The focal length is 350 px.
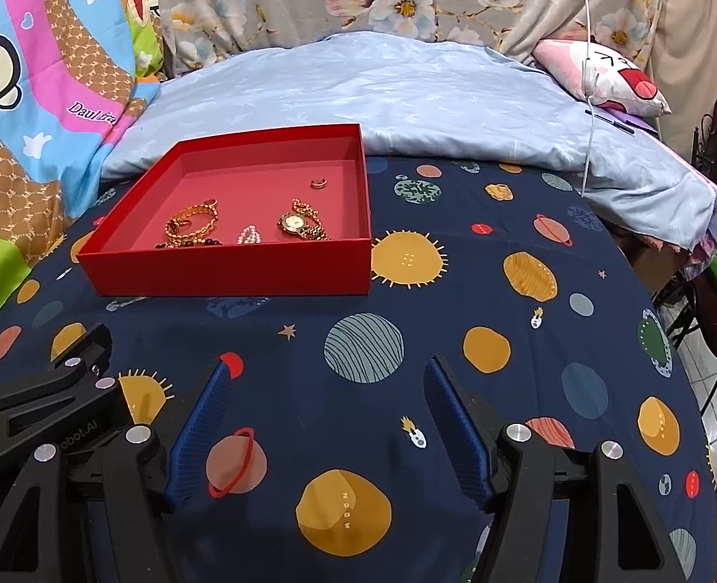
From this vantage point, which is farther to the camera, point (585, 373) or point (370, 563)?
point (585, 373)

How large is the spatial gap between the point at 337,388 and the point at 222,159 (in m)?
0.345

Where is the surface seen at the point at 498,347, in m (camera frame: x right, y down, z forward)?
(0.094, 0.038, 0.218)

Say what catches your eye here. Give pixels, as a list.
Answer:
- ring (318,183)

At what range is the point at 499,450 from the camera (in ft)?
0.244

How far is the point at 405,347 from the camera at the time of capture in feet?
0.720

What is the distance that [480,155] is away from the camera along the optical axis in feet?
1.352

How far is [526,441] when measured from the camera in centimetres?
7.3

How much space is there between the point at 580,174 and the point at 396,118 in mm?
283

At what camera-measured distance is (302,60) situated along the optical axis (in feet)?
2.701

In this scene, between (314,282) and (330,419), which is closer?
(330,419)

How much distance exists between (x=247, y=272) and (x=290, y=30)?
1084mm

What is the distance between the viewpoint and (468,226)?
315 millimetres

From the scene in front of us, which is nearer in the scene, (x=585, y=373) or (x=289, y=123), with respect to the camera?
(x=585, y=373)

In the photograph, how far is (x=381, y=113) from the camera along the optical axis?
46.0cm

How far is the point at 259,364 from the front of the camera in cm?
21.1

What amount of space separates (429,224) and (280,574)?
11.56 inches

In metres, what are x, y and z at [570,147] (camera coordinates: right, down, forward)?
(0.315, -0.204, 0.410)
